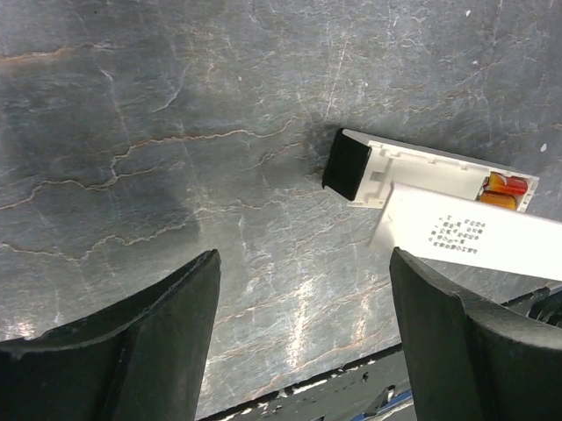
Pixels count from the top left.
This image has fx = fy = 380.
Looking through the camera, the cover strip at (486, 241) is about 153 mm away.
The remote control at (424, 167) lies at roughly 167 mm from the camera.
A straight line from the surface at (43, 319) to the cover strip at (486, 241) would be 177 mm long.
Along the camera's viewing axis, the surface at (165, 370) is 93 mm out.
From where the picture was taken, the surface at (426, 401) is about 103 mm away.
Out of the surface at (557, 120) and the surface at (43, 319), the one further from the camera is the surface at (557, 120).
